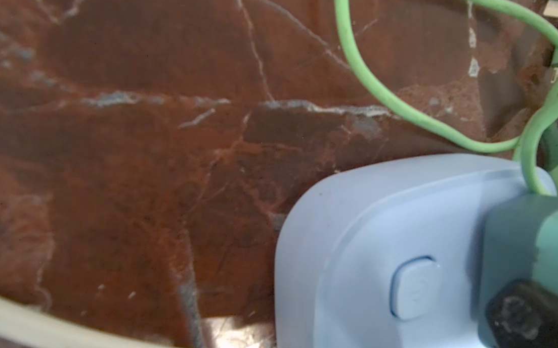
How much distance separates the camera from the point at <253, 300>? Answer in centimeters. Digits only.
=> 10.3
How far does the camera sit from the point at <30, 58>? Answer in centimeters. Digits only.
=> 7.5
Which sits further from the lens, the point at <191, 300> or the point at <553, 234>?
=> point at <191, 300>
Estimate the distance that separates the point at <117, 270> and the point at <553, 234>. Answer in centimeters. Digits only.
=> 10.5
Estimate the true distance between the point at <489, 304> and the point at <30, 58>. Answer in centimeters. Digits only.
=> 11.5
